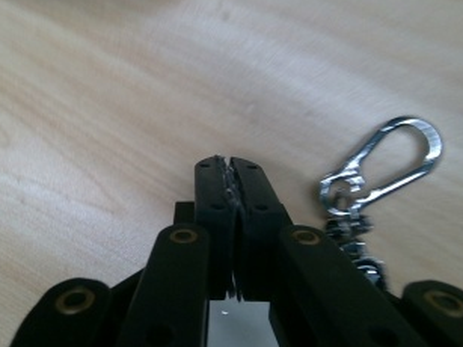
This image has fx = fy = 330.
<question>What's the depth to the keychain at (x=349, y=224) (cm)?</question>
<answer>11.3 centimetres</answer>
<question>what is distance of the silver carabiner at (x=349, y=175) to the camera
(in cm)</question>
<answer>11.4 centimetres</answer>
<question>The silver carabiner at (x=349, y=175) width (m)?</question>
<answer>0.019 metres</answer>
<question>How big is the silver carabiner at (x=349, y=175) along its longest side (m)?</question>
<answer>0.047 metres</answer>
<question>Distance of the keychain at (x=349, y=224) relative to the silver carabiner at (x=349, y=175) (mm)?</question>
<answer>17 millimetres</answer>
